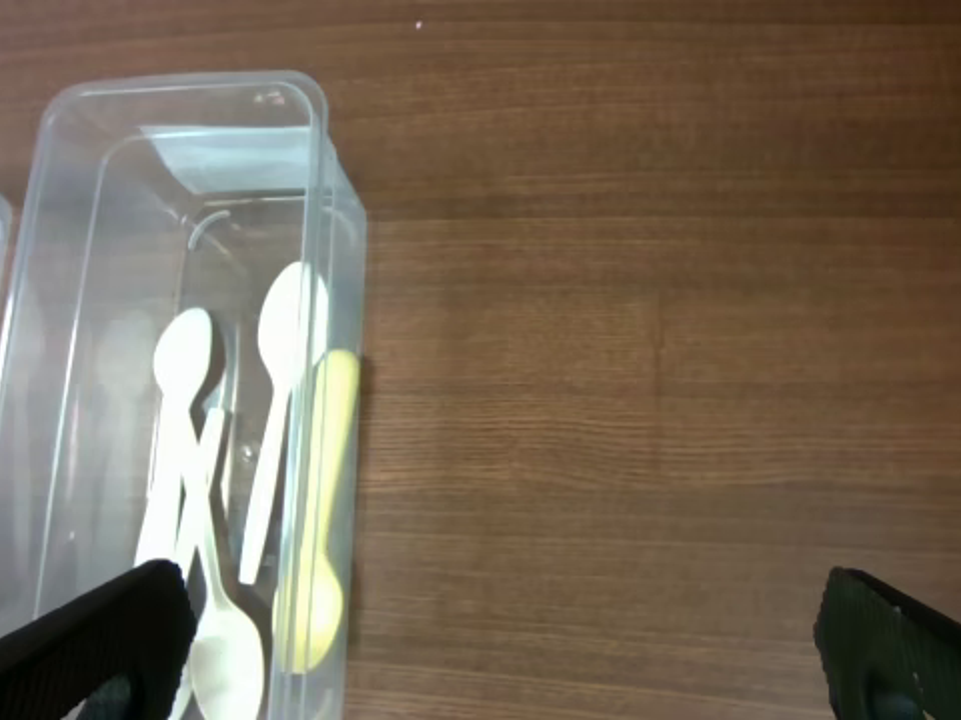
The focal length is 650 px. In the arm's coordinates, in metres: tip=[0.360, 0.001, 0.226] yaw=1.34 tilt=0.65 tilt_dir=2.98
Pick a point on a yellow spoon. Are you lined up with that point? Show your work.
Yellow spoon: at (305, 623)
Spot straight below the gripper: (531, 532)
Offset right in the image: about -0.104 m
Offset up in the image: about -0.041 m
Image right, in the arm's axes = (cos(yaw), sin(yaw)) = (cos(1.34), sin(1.34)) = (0.229, 0.973)
Image up, in the arm's axes = (-sin(yaw), cos(yaw)) = (-0.973, 0.229)
Move = offset right * image right + offset up * image up = -0.104 * (0.229, 0.973) + (-0.041) * (-0.973, 0.229) = (0.016, -0.111) m
New position = tip + move = (0.360, 0.001) + (0.016, -0.111) = (0.376, -0.110) m
Distance to move = sqrt(0.016^2 + (-0.111)^2) = 0.112 m
Lined up (within 0.02 m)? 0.112 >= 0.02, so no
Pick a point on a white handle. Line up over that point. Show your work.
White handle: at (271, 451)
Spot straight below the gripper: (531, 532)
Offset right in the image: about -0.138 m
Offset up in the image: about 0.041 m
Image right, in the arm's axes = (cos(yaw), sin(yaw)) = (cos(1.34), sin(1.34)) = (0.229, 0.973)
Image up, in the arm's axes = (-sin(yaw), cos(yaw)) = (-0.973, 0.229)
Move = offset right * image right + offset up * image up = -0.138 * (0.229, 0.973) + 0.041 * (-0.973, 0.229) = (-0.071, -0.125) m
New position = tip + move = (0.360, 0.001) + (-0.071, -0.125) = (0.289, -0.124) m
Distance to move = sqrt((-0.071)^2 + (-0.125)^2) = 0.144 m
Lined up before moving (within 0.02 m)? 0.144 >= 0.02, so no
